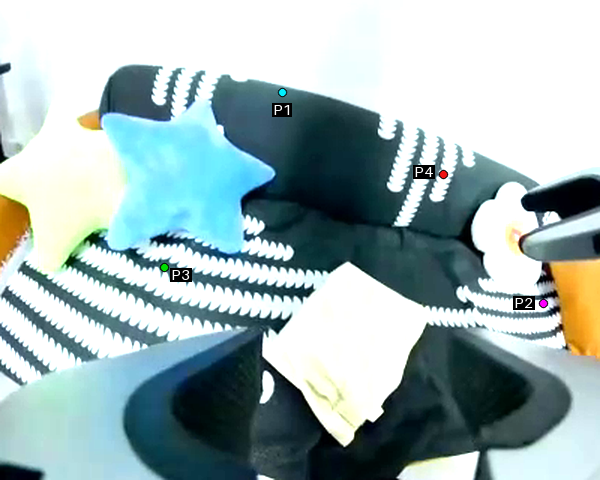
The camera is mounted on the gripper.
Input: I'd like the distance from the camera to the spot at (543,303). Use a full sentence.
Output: The depth of the spot at (543,303) is 17.1 inches.
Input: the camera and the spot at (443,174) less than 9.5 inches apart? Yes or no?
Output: no
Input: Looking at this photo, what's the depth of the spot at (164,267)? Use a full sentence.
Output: The spot at (164,267) is at a depth of 16.0 inches.
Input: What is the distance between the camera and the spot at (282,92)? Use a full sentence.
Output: In this image, the depth of the spot at (282,92) is roughly 19.3 inches.
